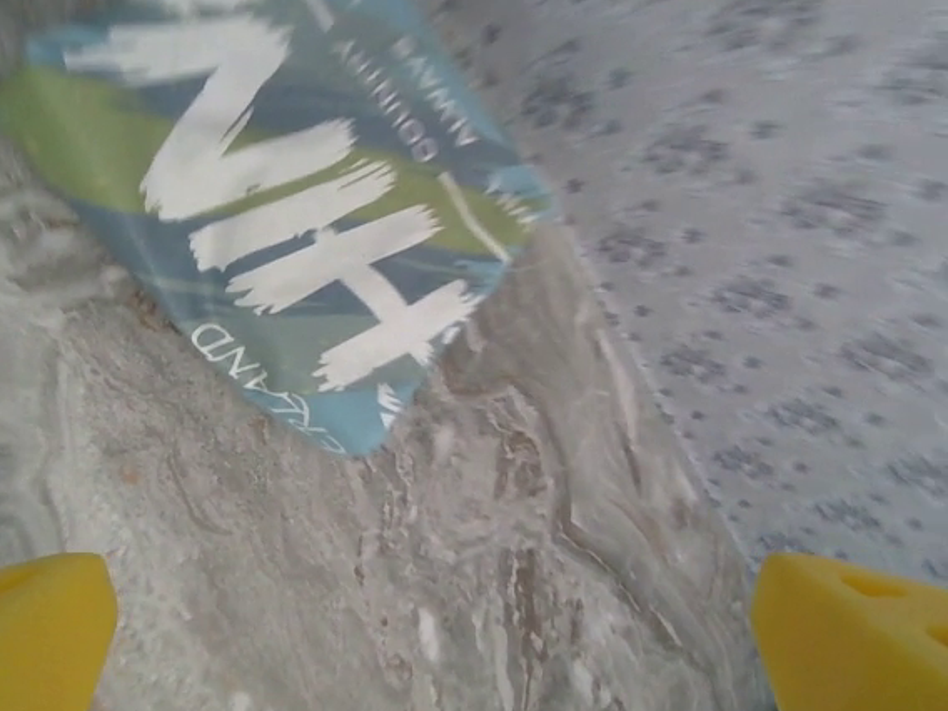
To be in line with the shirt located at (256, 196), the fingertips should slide 76 millimetres to the left.
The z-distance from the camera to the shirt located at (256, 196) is 284 millimetres.
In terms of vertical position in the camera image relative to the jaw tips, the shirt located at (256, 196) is further up.
